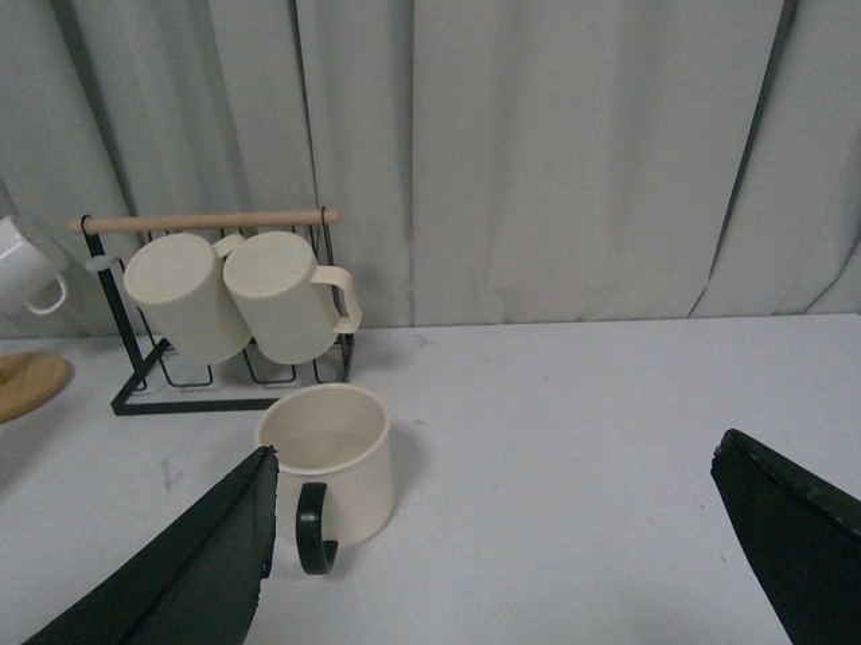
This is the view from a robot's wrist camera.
- gripper advance to level with the cup at column 327, row 430: 10.2 inches.
- fingertips to the small white mug at column 279, row 288: 13.9 inches.
- lateral correction for the cup at column 327, row 430: Left.
